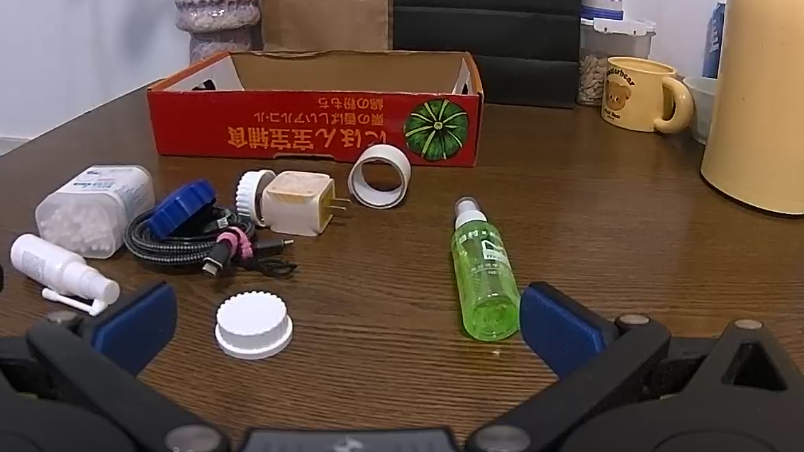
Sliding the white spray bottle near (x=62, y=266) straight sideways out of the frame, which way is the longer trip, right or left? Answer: right
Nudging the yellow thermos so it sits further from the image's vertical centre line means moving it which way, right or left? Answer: right
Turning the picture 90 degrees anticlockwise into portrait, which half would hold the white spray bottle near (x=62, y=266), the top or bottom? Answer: bottom
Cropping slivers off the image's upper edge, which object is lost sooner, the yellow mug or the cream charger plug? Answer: the yellow mug
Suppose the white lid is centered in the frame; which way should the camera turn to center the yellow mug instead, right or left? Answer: right
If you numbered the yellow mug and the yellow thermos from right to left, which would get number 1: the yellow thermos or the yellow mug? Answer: the yellow thermos
